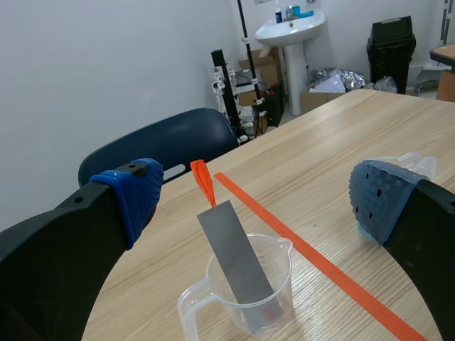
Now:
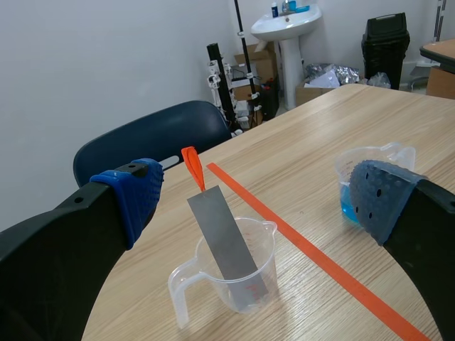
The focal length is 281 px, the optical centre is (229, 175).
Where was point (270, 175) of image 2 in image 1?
[280, 185]
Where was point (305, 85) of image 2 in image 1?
[310, 90]
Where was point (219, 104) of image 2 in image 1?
[224, 110]
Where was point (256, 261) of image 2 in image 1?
[270, 279]
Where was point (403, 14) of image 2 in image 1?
[409, 17]
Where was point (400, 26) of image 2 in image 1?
[406, 30]
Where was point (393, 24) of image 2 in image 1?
[399, 28]
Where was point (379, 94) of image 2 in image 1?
[390, 100]
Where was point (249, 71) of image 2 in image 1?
[253, 76]
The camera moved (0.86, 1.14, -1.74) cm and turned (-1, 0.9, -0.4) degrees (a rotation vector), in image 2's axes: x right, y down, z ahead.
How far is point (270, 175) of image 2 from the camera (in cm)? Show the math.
Match in image 1: (280, 185)
Lens distortion: small
With the camera's turn undone = (280, 185) rotated by (1, -0.9, 0.4) degrees = (275, 180)
Disparity in x = 275 − 270 = 5 px, too small to triangulate
Estimated depth ≈ 56.4 cm
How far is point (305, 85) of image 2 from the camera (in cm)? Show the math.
Match in image 1: (310, 90)
Lens distortion: small
With the camera's turn undone = (310, 90) rotated by (1, -0.9, 0.4) degrees = (306, 86)
Disparity in x = 306 − 305 = 1 px, too small to triangulate
Estimated depth ≈ 232.3 cm
